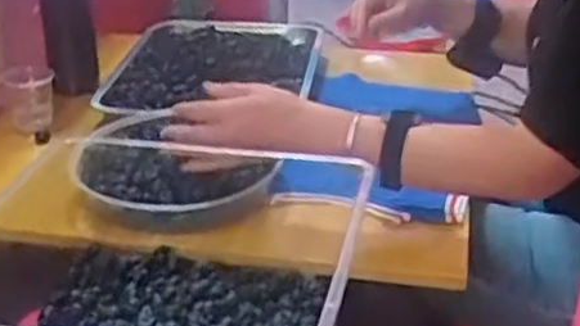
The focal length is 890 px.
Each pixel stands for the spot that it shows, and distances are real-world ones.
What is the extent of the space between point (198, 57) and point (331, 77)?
0.601 ft

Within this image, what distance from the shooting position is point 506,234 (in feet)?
3.026

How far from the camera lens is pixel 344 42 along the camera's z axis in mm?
1392

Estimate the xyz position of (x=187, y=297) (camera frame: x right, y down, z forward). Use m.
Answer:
(-0.087, 0.114, 0.749)

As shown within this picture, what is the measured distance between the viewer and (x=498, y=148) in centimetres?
81.5

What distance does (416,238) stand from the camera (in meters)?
0.869

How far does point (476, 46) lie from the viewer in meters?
1.152

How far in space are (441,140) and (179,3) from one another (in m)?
1.102

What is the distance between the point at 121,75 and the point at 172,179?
0.294m

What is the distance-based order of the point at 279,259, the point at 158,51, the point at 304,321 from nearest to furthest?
the point at 304,321
the point at 279,259
the point at 158,51

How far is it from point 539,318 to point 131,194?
17.58 inches

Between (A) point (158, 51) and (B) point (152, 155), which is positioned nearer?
(B) point (152, 155)

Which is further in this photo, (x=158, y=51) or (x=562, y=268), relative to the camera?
(x=158, y=51)

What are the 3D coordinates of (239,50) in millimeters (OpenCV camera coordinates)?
(-67, -151, 1185)

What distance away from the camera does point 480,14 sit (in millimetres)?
1076

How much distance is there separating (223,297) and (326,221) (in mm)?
167

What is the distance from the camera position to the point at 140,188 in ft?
2.899

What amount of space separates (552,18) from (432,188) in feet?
0.860

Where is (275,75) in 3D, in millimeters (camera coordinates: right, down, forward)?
(-20, -121, 1217)

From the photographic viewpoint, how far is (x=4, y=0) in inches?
43.07

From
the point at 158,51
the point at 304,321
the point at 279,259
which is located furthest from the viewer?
the point at 158,51

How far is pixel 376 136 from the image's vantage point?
0.854 meters

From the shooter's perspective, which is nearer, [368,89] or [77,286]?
[77,286]
